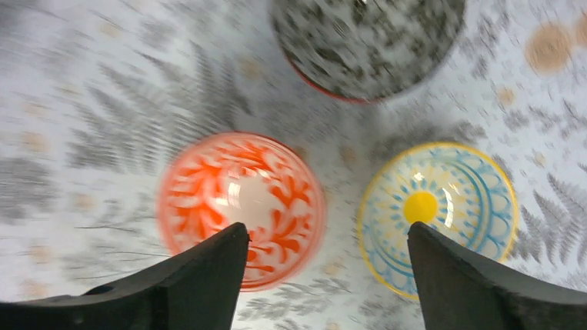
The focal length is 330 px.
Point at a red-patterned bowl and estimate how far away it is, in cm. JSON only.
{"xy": [238, 180], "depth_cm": 26.8}
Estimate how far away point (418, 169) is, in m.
0.275
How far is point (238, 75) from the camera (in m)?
0.267
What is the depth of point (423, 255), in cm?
12.6
